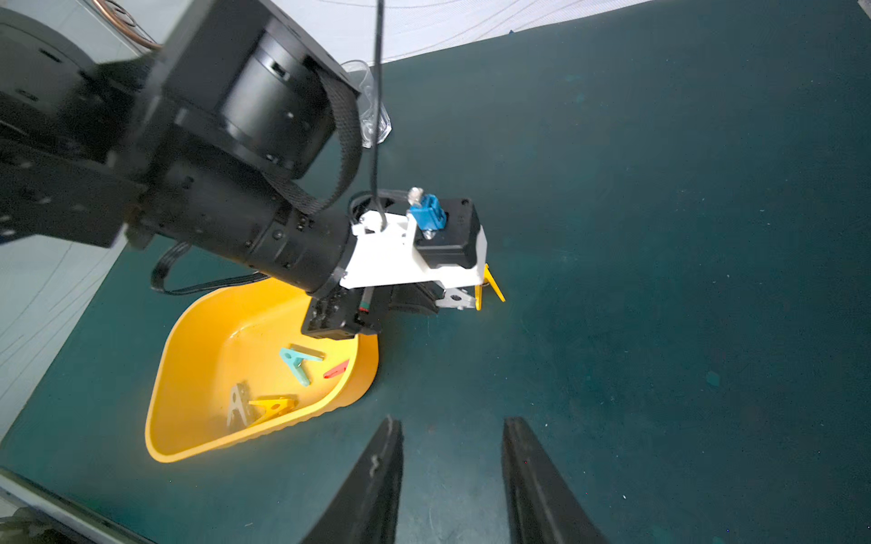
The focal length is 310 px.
[request] Which way would you flick the yellow plastic clothespin @ column 491, row 284, right or left from the camera's view, to shrink its gap to the light blue clothespin @ column 291, row 356?
[reply] Left
[request] To set a sponge in the same half of the image as the light blue clothespin @ column 291, row 356, should the robot put it in the right or left half?
[reply] Left
